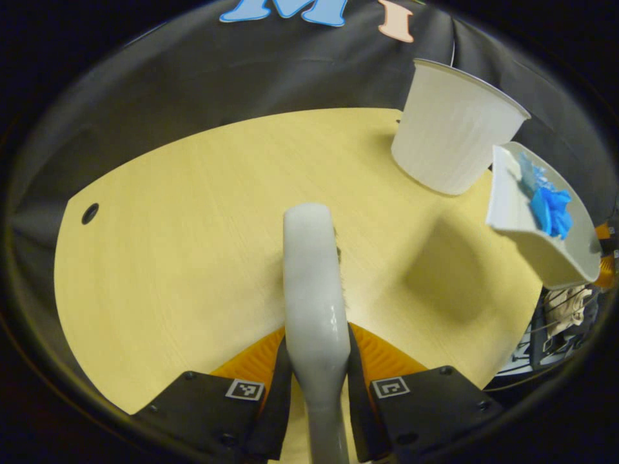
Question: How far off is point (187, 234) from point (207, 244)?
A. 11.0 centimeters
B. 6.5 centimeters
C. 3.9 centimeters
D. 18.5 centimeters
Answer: C

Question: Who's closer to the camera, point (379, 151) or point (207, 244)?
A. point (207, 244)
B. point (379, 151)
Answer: A

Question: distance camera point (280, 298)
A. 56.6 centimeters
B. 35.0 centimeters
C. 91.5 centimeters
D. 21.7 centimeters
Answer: D

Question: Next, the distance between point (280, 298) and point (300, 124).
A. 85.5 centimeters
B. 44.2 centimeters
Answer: B

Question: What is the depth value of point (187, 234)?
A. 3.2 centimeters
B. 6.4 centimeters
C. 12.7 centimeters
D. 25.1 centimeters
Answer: D

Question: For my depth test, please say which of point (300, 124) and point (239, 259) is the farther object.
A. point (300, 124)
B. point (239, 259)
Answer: A

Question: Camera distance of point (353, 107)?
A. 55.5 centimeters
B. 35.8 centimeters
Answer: A

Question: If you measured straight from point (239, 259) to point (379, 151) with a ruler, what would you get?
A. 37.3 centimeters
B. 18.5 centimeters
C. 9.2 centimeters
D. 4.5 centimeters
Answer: A

